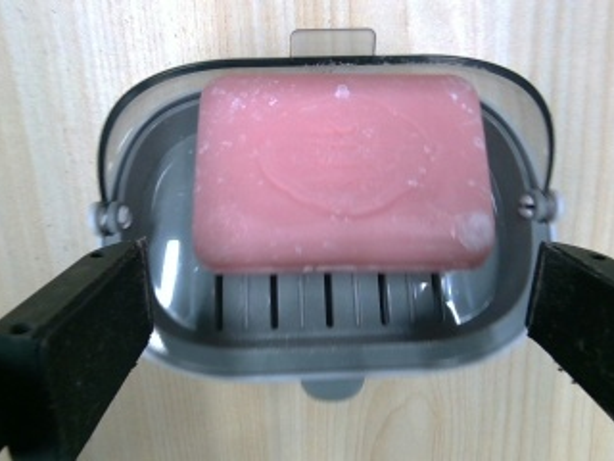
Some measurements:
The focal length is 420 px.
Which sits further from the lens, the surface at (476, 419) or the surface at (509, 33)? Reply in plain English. Of the surface at (509, 33) and the surface at (476, 419), the camera is farther from the surface at (476, 419).
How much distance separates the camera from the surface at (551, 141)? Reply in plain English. The camera's distance to the surface at (551, 141) comes out to 16.2 cm.
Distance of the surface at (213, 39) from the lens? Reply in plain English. The surface at (213, 39) sits 15.0 cm from the camera.
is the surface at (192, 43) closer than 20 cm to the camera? Yes.
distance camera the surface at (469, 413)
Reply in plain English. The range from the camera to the surface at (469, 413) is 19.2 cm.
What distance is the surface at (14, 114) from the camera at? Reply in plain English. The surface at (14, 114) appears at a camera distance of 15.3 cm.
